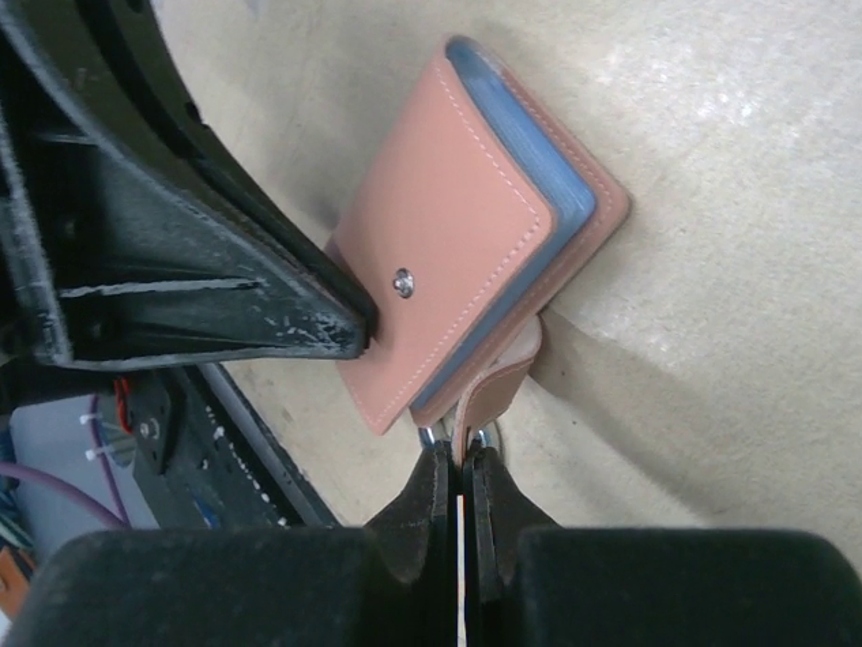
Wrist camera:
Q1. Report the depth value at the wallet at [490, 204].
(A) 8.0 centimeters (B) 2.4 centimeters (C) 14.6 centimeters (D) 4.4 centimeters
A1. C

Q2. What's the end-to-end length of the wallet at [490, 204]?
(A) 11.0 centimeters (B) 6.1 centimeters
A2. A

